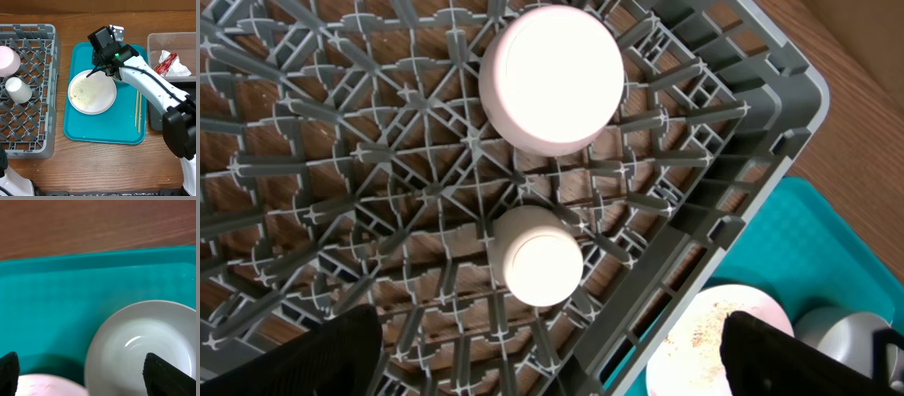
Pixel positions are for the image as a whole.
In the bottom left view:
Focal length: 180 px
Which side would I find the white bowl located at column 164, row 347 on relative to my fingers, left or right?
For the white bowl located at column 164, row 347, it's right.
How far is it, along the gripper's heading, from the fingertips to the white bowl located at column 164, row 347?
I'd say 3.0 in.
